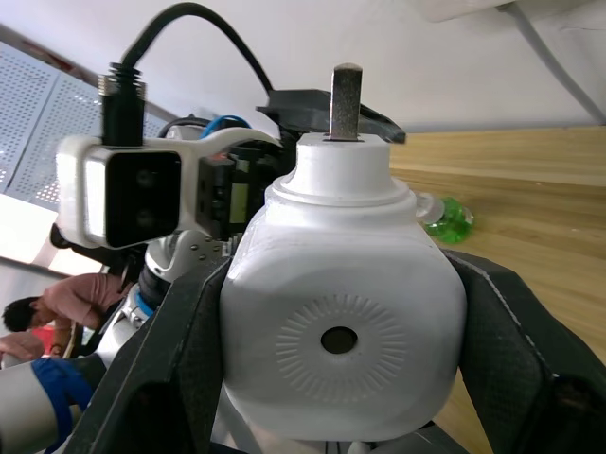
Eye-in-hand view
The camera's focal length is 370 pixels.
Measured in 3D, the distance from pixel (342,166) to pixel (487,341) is 4.7 cm.
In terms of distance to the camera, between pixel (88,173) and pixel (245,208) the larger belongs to pixel (245,208).
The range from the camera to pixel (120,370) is 6.2 cm.
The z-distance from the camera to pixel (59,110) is 100.9 cm.
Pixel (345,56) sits 39.6 cm from the camera.
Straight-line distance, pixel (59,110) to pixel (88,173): 108.6 cm.
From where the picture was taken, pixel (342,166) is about 7.8 cm away.
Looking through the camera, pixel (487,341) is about 7.5 cm away.
